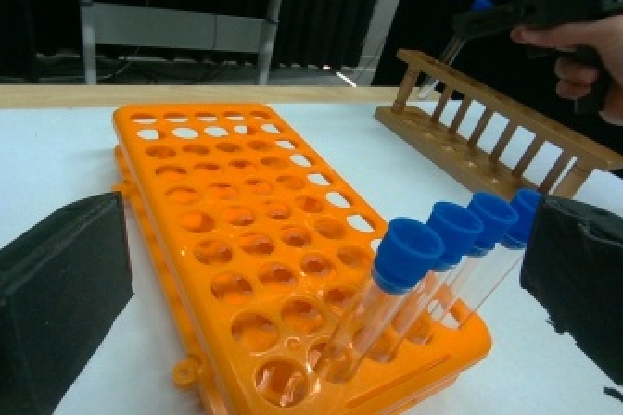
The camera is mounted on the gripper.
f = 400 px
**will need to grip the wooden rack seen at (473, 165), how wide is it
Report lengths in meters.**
0.087 m

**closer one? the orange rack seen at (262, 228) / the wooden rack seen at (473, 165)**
the orange rack

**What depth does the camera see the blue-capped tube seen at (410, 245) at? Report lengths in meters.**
0.117 m

